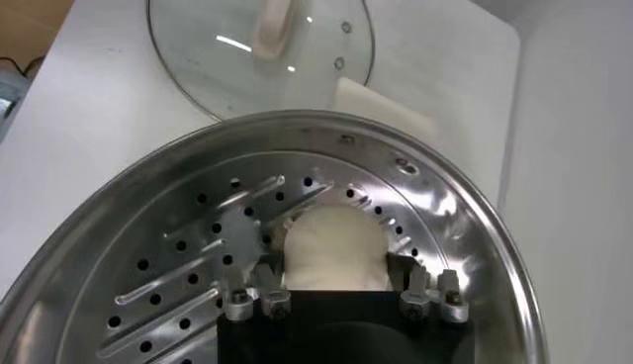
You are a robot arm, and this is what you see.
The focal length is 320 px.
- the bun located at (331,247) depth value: 234 millimeters
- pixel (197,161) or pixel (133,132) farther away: pixel (133,132)
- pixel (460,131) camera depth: 486 millimeters
